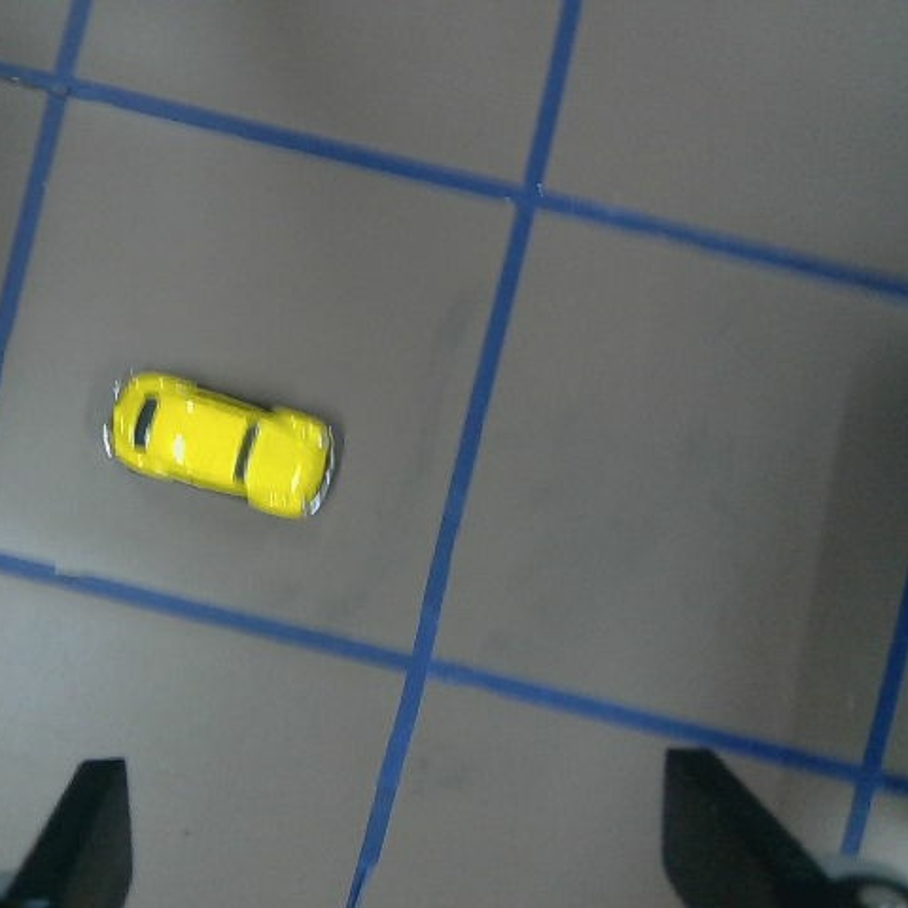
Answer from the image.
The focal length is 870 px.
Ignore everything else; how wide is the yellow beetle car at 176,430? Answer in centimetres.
Approximately 4.5 centimetres.
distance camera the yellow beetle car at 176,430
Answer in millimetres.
Approximately 416 millimetres.
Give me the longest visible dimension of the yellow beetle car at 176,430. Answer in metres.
Approximately 0.111 metres.
